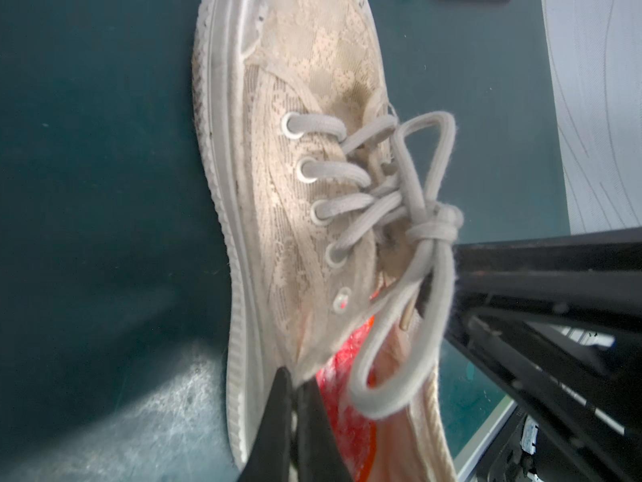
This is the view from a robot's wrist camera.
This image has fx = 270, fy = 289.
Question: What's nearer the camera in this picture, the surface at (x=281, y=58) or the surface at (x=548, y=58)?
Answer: The surface at (x=281, y=58)

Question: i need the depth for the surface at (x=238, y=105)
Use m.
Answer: 0.097 m

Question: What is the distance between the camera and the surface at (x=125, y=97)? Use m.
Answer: 0.103 m

